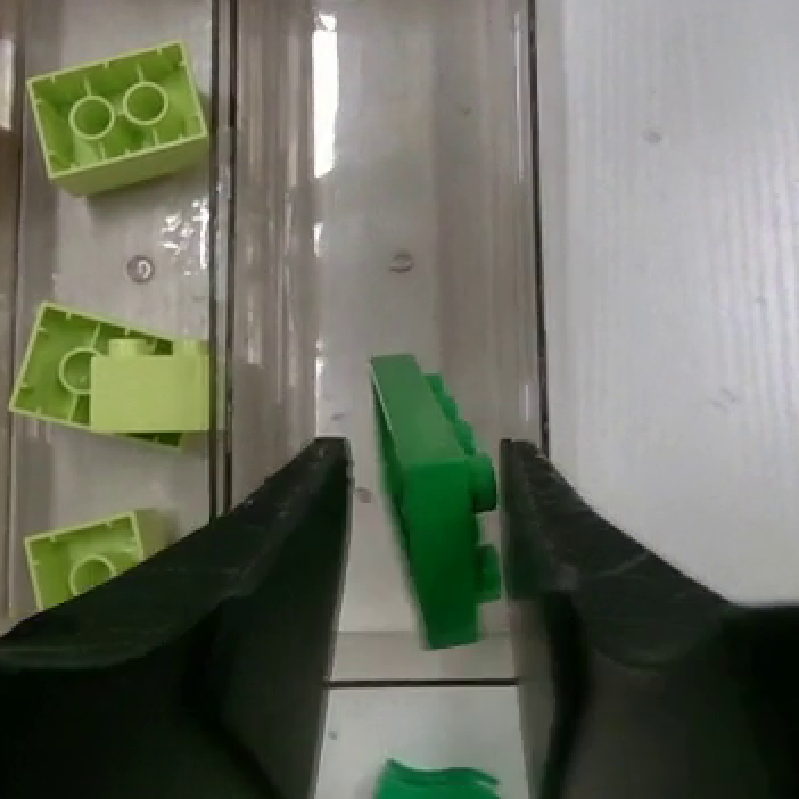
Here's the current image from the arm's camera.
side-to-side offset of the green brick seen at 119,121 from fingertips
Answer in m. 0.092 m left
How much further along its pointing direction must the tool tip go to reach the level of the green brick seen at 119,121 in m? 0.137 m
